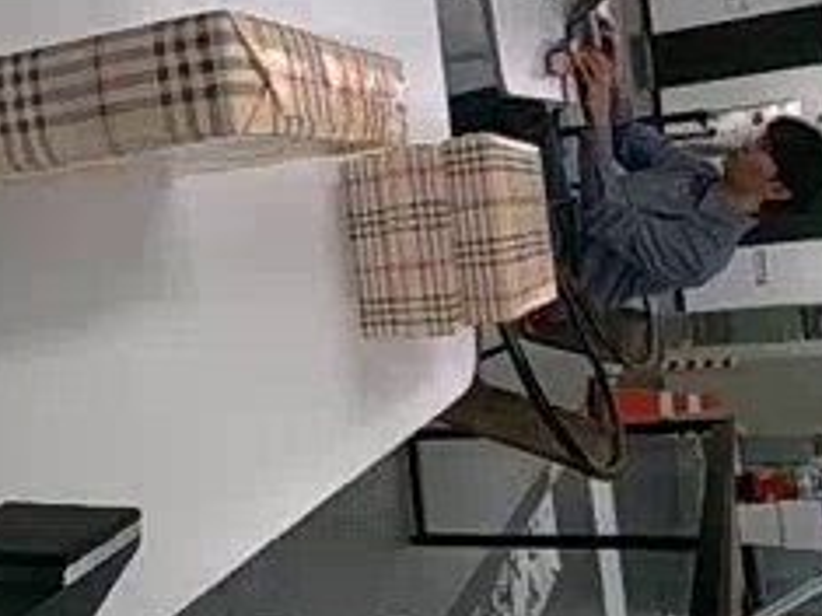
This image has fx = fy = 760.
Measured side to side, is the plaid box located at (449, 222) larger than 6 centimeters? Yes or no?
yes
